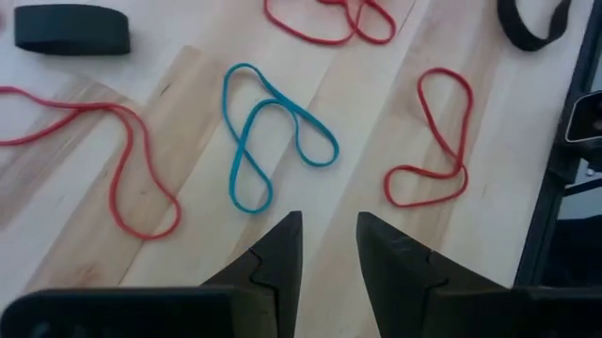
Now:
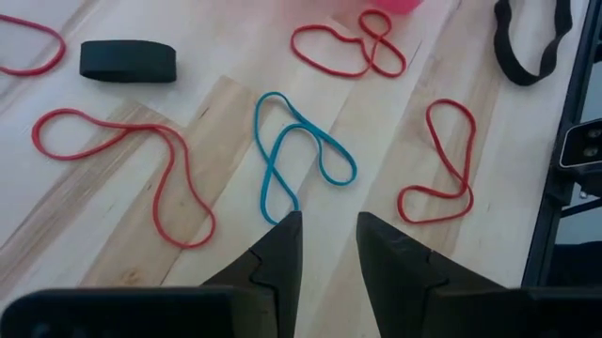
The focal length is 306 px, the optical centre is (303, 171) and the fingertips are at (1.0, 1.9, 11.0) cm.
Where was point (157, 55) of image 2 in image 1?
[106, 23]
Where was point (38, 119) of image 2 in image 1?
out of view
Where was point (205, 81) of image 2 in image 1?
[165, 52]
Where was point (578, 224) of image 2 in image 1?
[583, 204]
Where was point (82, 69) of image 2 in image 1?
[18, 40]
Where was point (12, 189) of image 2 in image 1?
out of view
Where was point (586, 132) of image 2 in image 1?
[596, 103]
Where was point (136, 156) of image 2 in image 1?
[89, 139]
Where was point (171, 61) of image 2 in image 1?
[123, 30]
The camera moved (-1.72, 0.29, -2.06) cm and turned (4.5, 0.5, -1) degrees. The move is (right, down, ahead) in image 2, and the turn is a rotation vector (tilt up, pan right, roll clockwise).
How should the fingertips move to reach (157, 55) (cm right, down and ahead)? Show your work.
In image 1: (106, 23)
Lens distortion: small
With the camera's turn undone = (106, 23) rotated by (-4.5, -0.5, 1) degrees = (111, 48)
Disparity in x = 111 - 157 = -46 px
Pixels from centre = 111 - 303 = -192 px
Depth = (focal length * move right - pixels from centre * move ahead) / disparity = (306 * (-1.72) - (-192) * (-2.06)) / (-46) = (-526.32 - 395.52) / (-46) = -921.84 / (-46) = 20.0 cm
Right of the camera: about -9.7 cm
Down from the camera: about -7.7 cm
From the fingertips = (right, down, depth) - fingertips = (-9.7, -7.7, 20.0) - (1.0, 1.9, 11.0) = (-10.7, -9.6, 9.0) cm
Between the fingers? no
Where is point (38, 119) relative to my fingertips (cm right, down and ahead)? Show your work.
In image 1: out of view, so can't triangulate
Estimated depth: about 18.4 cm
Right of the camera: about -16.2 cm
Down from the camera: about -3.2 cm
From the fingertips = (right, down, depth) - fingertips = (-16.2, -3.2, 18.4) - (1.0, 1.9, 11.0) = (-17.2, -5.1, 7.4) cm
Between the fingers? no
